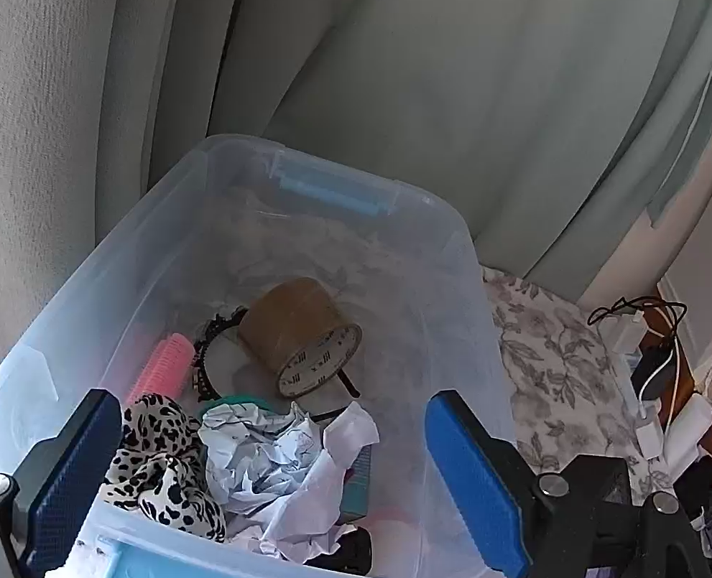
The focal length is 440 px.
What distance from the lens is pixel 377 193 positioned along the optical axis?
0.347 metres

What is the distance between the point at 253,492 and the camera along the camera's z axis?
0.177 m

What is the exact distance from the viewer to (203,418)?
0.204m

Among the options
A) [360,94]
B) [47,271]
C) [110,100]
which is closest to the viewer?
[47,271]

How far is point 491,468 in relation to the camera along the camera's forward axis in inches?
3.42

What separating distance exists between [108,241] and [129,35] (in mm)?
112

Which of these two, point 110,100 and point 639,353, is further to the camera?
point 639,353

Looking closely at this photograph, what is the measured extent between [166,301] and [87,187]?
0.333 feet

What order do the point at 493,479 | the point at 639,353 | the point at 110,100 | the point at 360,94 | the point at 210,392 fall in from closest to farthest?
the point at 493,479 < the point at 110,100 < the point at 210,392 < the point at 360,94 < the point at 639,353

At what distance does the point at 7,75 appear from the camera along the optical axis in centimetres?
11.3

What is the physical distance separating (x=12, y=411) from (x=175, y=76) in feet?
1.269

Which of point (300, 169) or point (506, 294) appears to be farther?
point (506, 294)

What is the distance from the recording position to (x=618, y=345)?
0.556 m

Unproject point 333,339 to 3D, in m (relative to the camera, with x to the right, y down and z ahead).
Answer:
(-0.017, 0.040, 0.345)

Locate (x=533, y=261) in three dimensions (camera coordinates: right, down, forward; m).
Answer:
(0.256, -0.037, 0.597)

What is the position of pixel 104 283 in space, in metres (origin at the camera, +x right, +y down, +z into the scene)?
(-0.114, -0.002, 0.178)

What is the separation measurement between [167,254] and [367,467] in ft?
0.629

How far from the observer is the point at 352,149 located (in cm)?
50.4

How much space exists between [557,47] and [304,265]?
0.370 meters

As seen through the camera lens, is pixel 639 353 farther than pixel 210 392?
Yes

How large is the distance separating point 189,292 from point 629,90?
535 millimetres

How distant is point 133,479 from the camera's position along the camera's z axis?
0.492ft

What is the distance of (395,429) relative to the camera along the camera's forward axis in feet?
1.213
